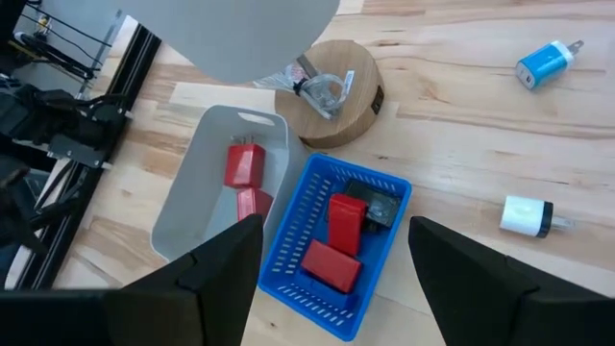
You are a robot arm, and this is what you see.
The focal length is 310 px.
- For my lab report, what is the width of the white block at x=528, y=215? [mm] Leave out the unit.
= 31
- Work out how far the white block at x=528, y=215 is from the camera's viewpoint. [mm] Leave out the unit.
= 263
